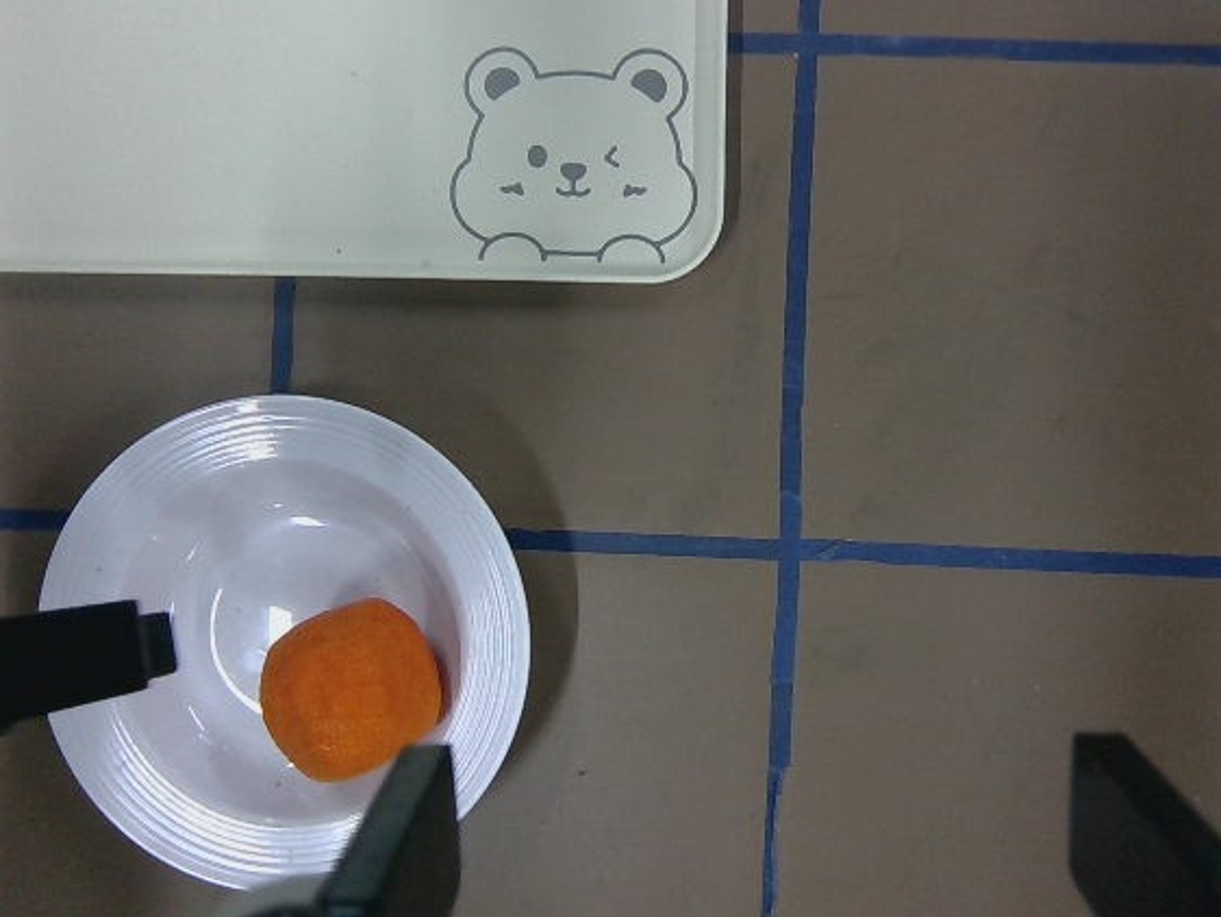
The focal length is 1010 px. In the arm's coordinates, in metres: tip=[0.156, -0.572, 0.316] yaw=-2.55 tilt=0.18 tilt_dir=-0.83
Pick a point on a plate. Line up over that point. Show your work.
Plate: pixel (255, 516)
Spot straight below the gripper: (731, 567)
Error right in the image: about -0.220 m
Error up in the image: about 0.030 m
Image right, in the arm's axes = (cos(yaw), sin(yaw)) = (cos(-2.55), sin(-2.55)) = (-0.830, -0.558)
Image up, in the arm's axes = (-sin(yaw), cos(yaw)) = (0.558, -0.830)
Move = error right * image right + error up * image up = -0.220 * (-0.830, -0.558) + 0.030 * (0.558, -0.830) = (0.199, 0.098) m
Target = tip + move = (0.156, -0.572) + (0.199, 0.098) = (0.355, -0.474) m
Distance to move = sqrt(0.199^2 + 0.098^2) = 0.222 m
Lined up to begin with (within 0.02 m)? 0.222 >= 0.02, so no
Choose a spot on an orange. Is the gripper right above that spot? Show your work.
Orange: pixel (353, 692)
Spot straight below the gripper: (731, 567)
Error right in the image: about -0.157 m
Error up in the image: about -0.042 m
Image right, in the arm's axes = (cos(yaw), sin(yaw)) = (cos(-2.55), sin(-2.55)) = (-0.830, -0.558)
Image up, in the arm's axes = (-sin(yaw), cos(yaw)) = (0.558, -0.830)
Move = error right * image right + error up * image up = -0.157 * (-0.830, -0.558) + (-0.042) * (0.558, -0.830) = (0.107, 0.122) m
Target = tip + move = (0.156, -0.572) + (0.107, 0.122) = (0.263, -0.450) m
Distance to move = sqrt(0.107^2 + 0.122^2) = 0.162 m
Lined up (within 0.02 m)? 0.162 >= 0.02, so no
